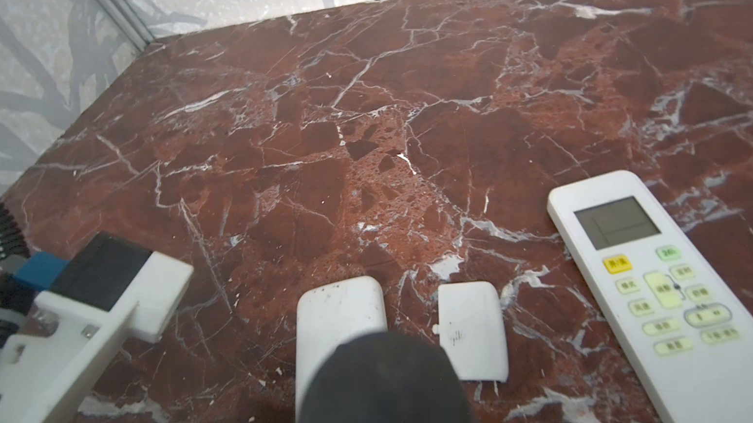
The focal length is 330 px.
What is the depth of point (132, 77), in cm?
51.9
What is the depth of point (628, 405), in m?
0.16
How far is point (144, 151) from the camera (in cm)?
38.5
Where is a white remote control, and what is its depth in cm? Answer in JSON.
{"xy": [739, 410], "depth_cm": 13.4}
